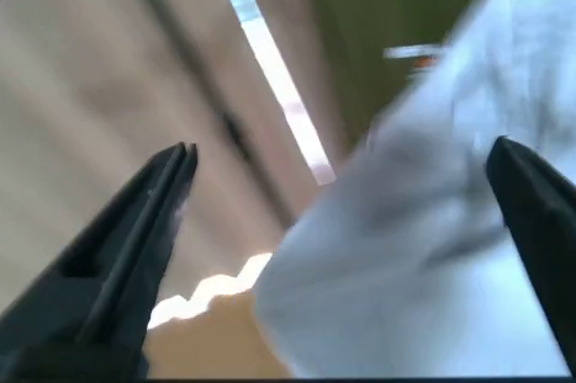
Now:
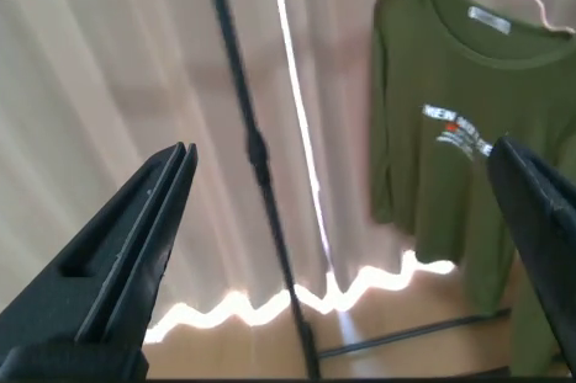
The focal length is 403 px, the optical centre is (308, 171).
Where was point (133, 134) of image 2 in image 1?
[113, 134]
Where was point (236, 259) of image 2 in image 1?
[246, 231]
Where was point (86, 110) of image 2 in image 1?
[59, 120]
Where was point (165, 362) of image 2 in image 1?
[203, 336]
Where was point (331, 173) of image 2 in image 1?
[319, 131]
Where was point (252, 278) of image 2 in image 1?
[266, 246]
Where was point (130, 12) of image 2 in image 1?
[72, 12]
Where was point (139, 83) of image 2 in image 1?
[103, 82]
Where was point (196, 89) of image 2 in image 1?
[162, 76]
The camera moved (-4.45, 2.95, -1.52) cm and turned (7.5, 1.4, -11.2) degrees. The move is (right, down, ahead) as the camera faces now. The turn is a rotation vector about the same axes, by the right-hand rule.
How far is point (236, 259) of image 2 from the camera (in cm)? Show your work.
Match in image 1: (246, 231)
Lens distortion: small
Without the rotation = (246, 231) rotated by (-7.5, -1.4, 11.2) degrees = (218, 272)
Shift in x = 218 - 236 = -18 px
Pixels from centre = 218 - 308 = -90 px
Depth = (focal length * move right - pixels from centre * move ahead) / shift = (403 * (-4.45) - (-90) * (-1.52)) / (-18) = (-1793.35 - 136.8) / (-18) = -1930.15 / (-18) = 107.2 cm
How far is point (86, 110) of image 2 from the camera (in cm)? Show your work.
Match in image 1: (59, 120)
Lens distortion: small
Without the rotation = (59, 120) rotated by (-7.5, -1.4, 11.2) degrees = (59, 124)
Shift in x = 59 - 86 = -27 px
Pixels from centre = 59 - 308 = -249 px
Depth = (focal length * move right - pixels from centre * move ahead) / shift = (403 * (-4.45) - (-249) * (-1.52)) / (-27) = (-1793.35 - 378.48) / (-27) = -2171.83 / (-27) = 80.4 cm
